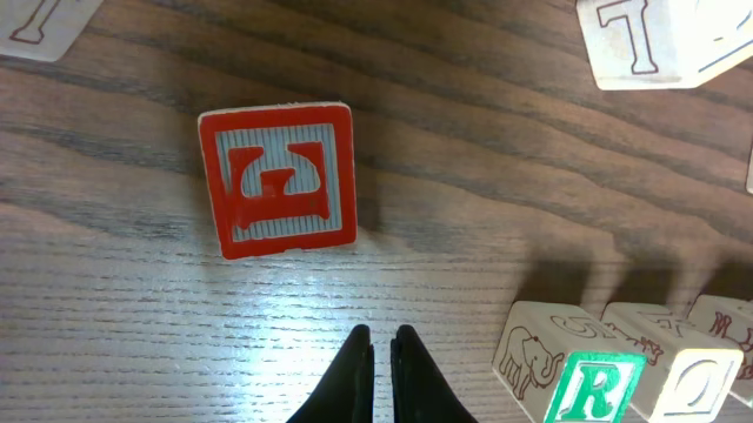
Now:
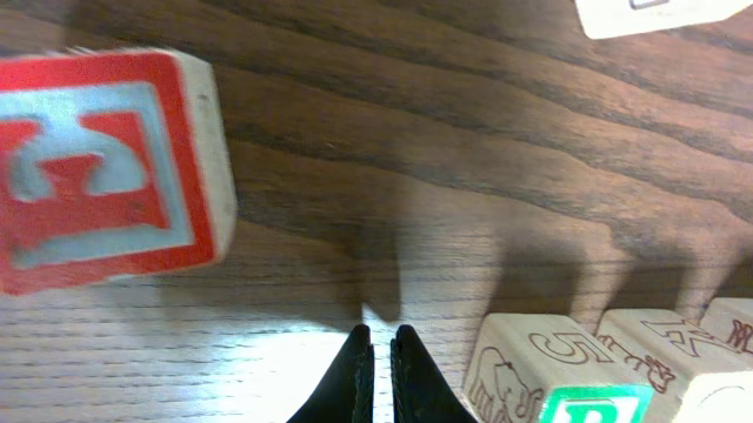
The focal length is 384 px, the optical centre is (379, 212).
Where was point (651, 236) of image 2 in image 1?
[645, 243]
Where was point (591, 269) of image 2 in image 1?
[598, 268]
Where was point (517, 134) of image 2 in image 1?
[544, 160]
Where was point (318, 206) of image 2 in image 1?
[395, 210]
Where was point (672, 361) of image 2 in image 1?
[661, 340]
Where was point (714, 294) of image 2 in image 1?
[698, 293]
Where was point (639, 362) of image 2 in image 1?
[636, 342]
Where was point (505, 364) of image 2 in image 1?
[532, 338]
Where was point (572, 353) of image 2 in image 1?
[584, 330]
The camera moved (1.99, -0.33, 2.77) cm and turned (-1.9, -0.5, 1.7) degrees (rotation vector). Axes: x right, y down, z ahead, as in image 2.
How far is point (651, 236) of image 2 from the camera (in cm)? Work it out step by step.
Match in image 1: (645, 243)
Lens distortion: small
With the camera's turn undone = (645, 243) rotated by (1.9, 0.5, -1.7) degrees = (650, 222)
Shift in y = 222 − 236 = -14 px
Pixels from centre = 222 − 212 = 10 px
Depth = (focal length × move down − pixels from centre × move ahead) ÷ shift = (384 × (-0.33) − 10 × 2.77) ÷ (-14) = (-126.72 − 27.7) ÷ (-14) = -154.42 ÷ (-14) = 11.0 cm
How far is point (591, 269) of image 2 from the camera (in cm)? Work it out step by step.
Match in image 1: (598, 268)
Lens distortion: small
With the camera's turn undone = (598, 268) rotated by (1.9, 0.5, -1.7) degrees = (603, 249)
Shift in y = 249 − 269 = -20 px
Pixels from centre = 249 − 212 = 37 px
Depth = (focal length × move down − pixels from centre × move ahead) ÷ shift = (384 × (-0.33) − 37 × 2.77) ÷ (-20) = (-126.72 − 102.49) ÷ (-20) = -229.21 ÷ (-20) = 11.5 cm
